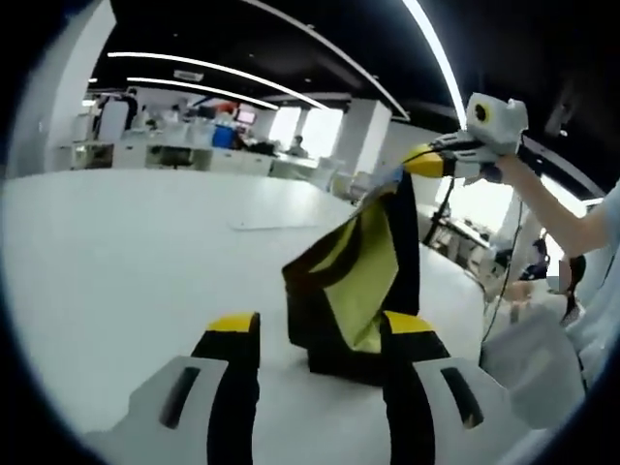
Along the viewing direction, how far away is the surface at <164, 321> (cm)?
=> 18 cm
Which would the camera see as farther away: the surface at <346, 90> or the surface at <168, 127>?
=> the surface at <346, 90>
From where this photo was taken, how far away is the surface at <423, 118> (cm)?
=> 402 cm
